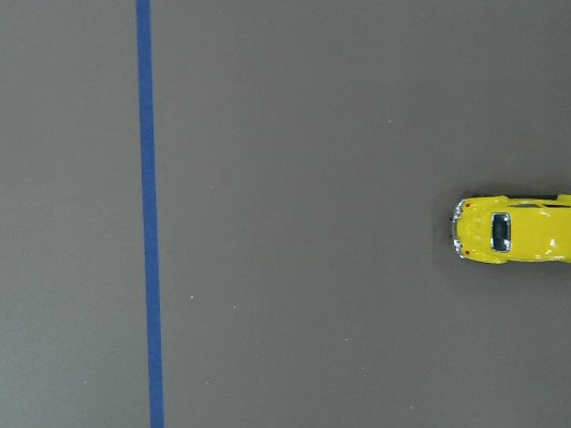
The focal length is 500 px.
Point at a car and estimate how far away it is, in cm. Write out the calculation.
Position in the image: (495, 229)
Edge pixels: (513, 195), (513, 260)
Size in pixels = 260 - 195 = 65 px
Actual size: about 4.4 cm
Distance from the camera = focal length * actual size / size in pixels = 500 * 4.4 / 65 = 33.8 cm
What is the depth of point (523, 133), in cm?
36.0
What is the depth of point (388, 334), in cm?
36.7
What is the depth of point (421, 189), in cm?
36.2
